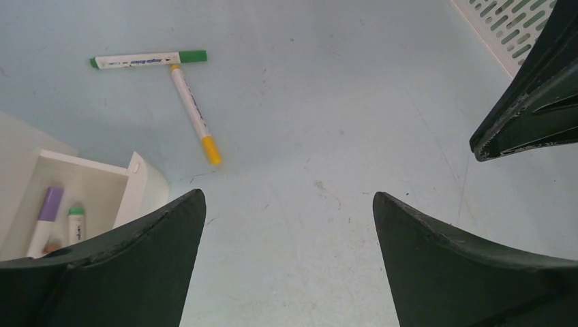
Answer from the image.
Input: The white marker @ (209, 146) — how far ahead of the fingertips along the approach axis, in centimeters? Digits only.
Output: 13.2
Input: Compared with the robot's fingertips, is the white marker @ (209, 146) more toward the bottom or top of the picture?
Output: Top
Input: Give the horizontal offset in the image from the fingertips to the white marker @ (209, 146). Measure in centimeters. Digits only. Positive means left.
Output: 8.4
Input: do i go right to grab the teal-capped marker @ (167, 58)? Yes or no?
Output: No
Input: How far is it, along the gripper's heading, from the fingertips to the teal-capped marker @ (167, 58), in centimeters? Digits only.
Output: 22.1
